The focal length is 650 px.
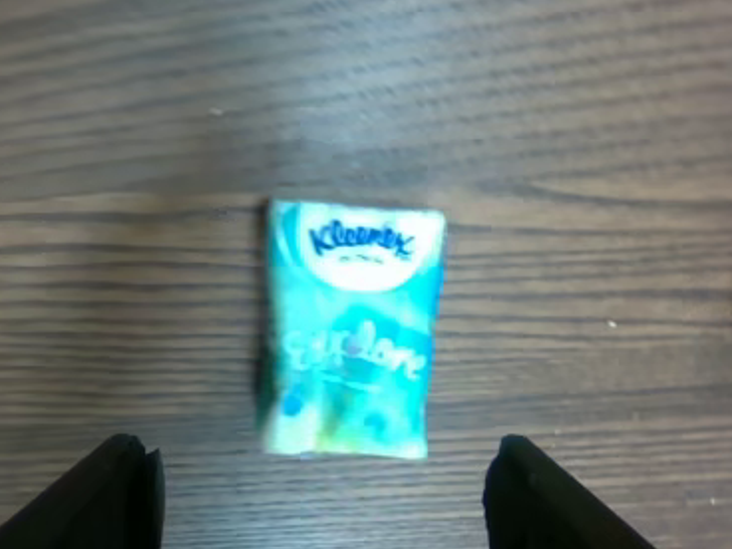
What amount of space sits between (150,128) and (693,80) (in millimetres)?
179

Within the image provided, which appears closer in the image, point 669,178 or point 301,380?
point 301,380

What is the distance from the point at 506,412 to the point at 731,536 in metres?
0.101

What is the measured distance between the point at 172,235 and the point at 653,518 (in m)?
0.198

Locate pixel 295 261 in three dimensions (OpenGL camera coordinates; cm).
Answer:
(-2.0, 0.4, -18.0)

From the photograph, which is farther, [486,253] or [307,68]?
[486,253]

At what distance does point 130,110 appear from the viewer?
192 millimetres

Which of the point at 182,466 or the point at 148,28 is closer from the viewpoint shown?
the point at 148,28

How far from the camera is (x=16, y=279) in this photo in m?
0.194

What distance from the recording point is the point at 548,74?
0.213 m

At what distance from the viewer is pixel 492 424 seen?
230 millimetres

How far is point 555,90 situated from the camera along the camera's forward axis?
0.215 meters

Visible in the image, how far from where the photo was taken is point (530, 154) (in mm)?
217

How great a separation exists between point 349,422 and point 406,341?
29 millimetres

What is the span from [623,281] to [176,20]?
0.560 ft

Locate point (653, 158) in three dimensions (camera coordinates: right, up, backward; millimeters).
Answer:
(96, 39, -224)

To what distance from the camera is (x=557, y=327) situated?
0.228 meters

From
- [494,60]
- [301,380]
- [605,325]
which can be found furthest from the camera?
[605,325]

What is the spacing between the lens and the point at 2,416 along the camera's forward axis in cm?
20.0

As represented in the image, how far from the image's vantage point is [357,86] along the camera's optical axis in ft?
0.667

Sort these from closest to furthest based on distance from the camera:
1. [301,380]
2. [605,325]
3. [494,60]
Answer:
1. [301,380]
2. [494,60]
3. [605,325]

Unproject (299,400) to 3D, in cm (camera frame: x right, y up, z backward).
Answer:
(-2.0, -3.6, -18.7)

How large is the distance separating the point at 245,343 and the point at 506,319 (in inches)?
3.45
